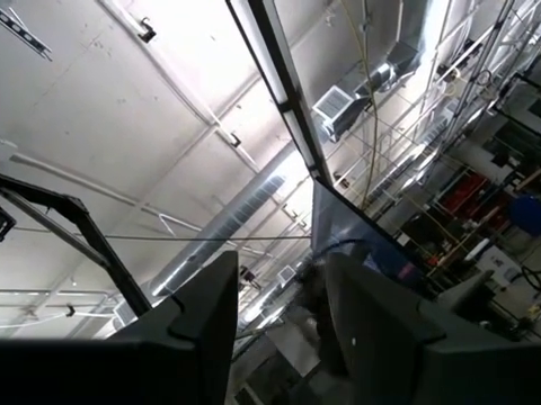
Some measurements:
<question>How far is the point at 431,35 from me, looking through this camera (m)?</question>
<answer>4.01 meters</answer>
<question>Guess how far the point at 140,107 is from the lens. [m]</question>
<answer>2.69 meters</answer>
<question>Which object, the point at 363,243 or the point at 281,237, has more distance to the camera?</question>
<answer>the point at 281,237</answer>
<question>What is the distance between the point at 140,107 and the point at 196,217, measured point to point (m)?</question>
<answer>1.71 meters</answer>
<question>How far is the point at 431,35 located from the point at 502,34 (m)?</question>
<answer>1.42 meters</answer>
